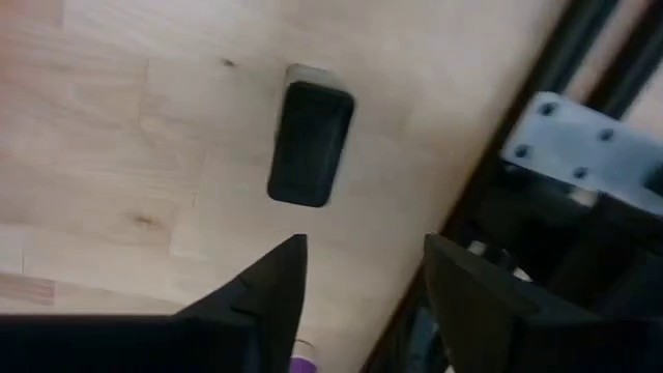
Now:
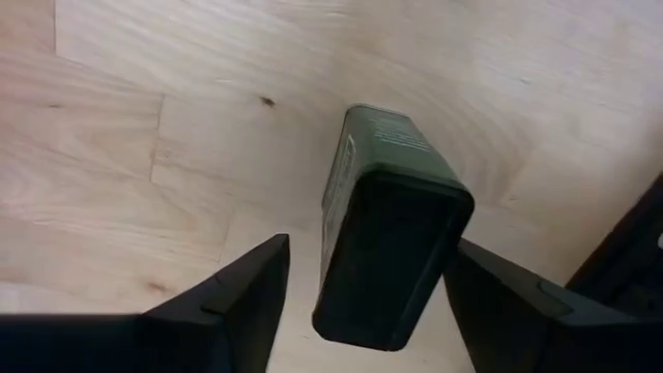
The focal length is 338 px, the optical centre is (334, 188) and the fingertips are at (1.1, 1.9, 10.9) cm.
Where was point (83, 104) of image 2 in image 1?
[83, 66]
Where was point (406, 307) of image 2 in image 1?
[321, 173]
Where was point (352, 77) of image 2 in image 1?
[291, 44]
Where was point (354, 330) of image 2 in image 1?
[292, 191]
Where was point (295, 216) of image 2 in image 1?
[253, 153]
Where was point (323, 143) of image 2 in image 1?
[272, 95]
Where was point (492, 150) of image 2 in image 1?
[392, 98]
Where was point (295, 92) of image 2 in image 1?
[250, 56]
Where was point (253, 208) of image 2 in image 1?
[220, 149]
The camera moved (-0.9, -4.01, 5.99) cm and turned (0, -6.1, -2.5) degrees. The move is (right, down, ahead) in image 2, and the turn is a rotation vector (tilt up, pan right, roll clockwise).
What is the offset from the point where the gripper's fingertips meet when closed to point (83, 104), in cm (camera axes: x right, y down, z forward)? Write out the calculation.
In image 1: (83, 66)
Lens distortion: small
Corrected for the turn = (83, 66) rotated by (0, 6.1, 2.5) degrees = (140, 65)
Disparity in x = 140 - 83 = 57 px
Pixels from centre = 140 - 334 = -194 px
Depth = (focal length * move right - pixels from centre * move ahead) / disparity = (338 * (-0.9) - (-194) * 5.99) / 57 = (-304.2 - (-1162.06)) / 57 = 857.86 / 57 = 15.1 cm
Right of the camera: about -11.4 cm
Down from the camera: about -3.8 cm
From the fingertips = (right, down, depth) - fingertips = (-11.4, -3.8, 15.1) - (1.1, 1.9, 10.9) = (-12.5, -5.7, 4.2) cm
Is that point where the fingertips would close? no
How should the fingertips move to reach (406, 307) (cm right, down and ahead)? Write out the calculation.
In image 1: (321, 173)
Lens distortion: small
Corrected for the turn = (321, 173) rotated by (0, 6.1, 2.5) degrees = (358, 173)
Disparity in y = 173 - 307 = -134 px
Pixels from centre = 173 - 188 = -15 px
Depth = (focal length * move down - pixels from centre * move ahead) / disparity = (338 * (-4.01) - (-15) * 5.99) / (-134) = (-1355.38 - (-89.85)) / (-134) = -1265.53 / (-134) = 9.4 cm
Right of the camera = (x - centre x) * depth / focal length = (406 - 334) * 9.4 / 338 = 2.0 cm
Down from the camera = (y - centre y) * depth / focal length = (307 - 188) * 9.4 / 338 = 3.3 cm
From the fingertips = (right, down, depth) - fingertips = (2.0, 3.3, 9.4) - (1.1, 1.9, 10.9) = (0.9, 1.4, -1.5) cm
Is that point where the fingertips would close? yes
